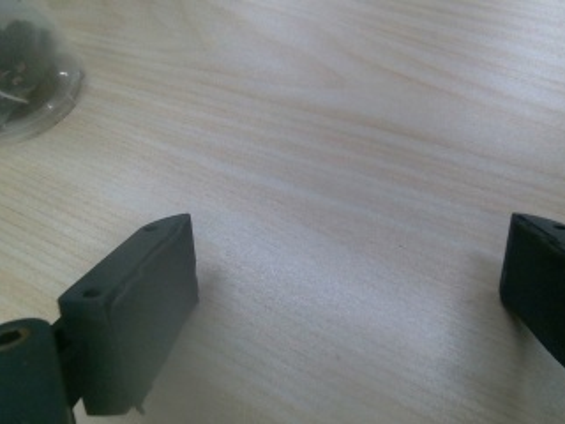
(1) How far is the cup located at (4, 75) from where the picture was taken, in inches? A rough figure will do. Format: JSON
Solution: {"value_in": 5}
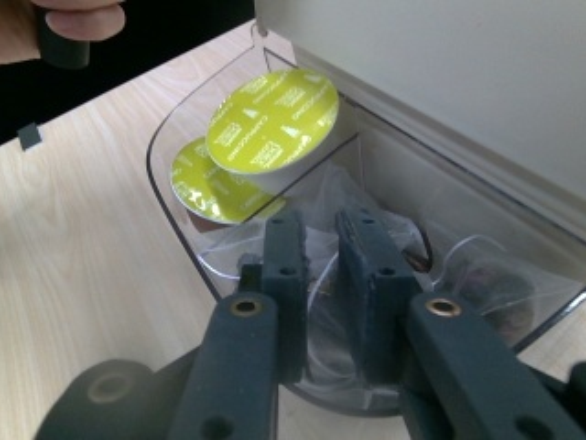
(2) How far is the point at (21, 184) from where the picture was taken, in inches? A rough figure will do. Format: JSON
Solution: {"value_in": 15}
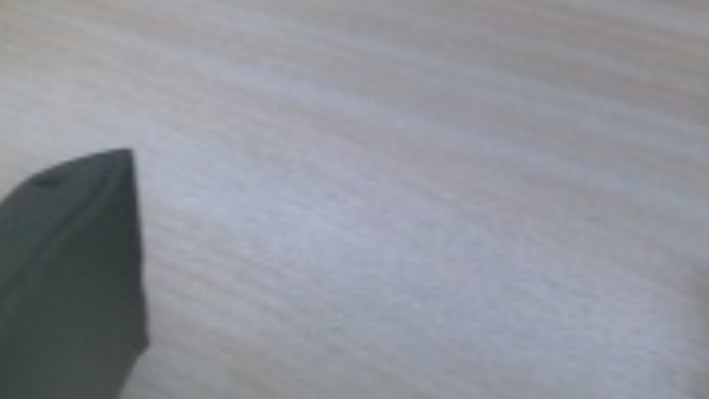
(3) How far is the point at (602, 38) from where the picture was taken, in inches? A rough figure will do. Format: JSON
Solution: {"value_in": 5}
